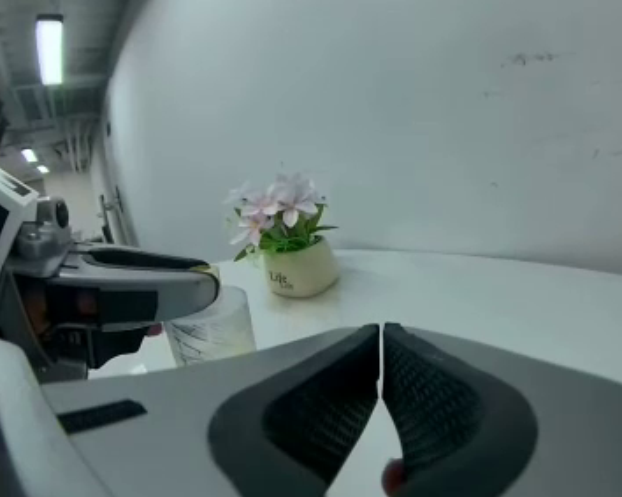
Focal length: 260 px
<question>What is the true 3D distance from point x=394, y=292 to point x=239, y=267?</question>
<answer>About 15 inches</answer>
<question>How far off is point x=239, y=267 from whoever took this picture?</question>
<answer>About 25 inches</answer>
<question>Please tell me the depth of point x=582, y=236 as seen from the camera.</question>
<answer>About 10 inches</answer>
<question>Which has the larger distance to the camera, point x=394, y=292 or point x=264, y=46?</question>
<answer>Point x=264, y=46</answer>
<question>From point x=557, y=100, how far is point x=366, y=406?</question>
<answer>About 16 inches</answer>
